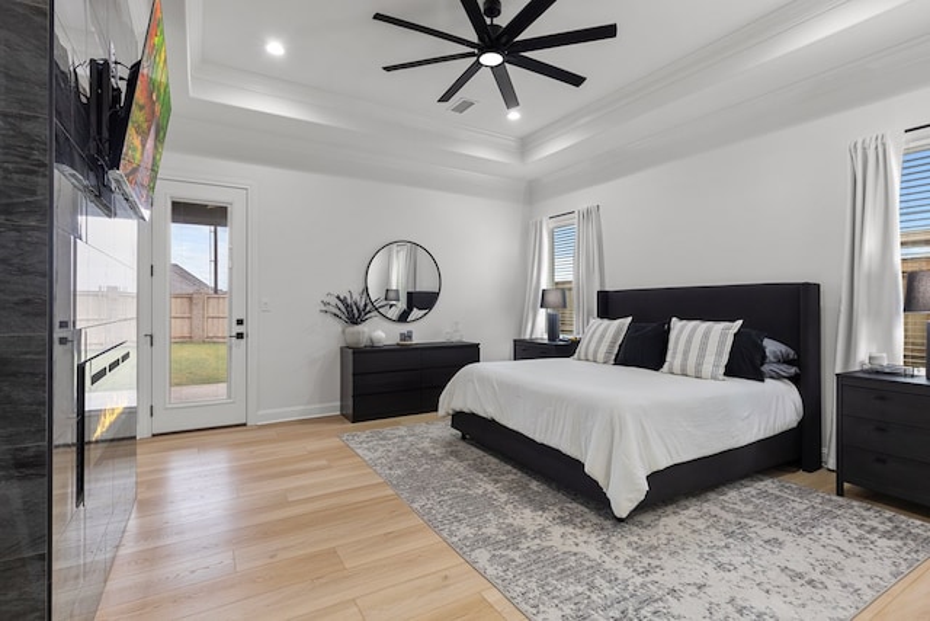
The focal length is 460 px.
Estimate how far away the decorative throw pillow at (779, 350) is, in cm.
337.3
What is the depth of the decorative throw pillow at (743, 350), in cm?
328.9
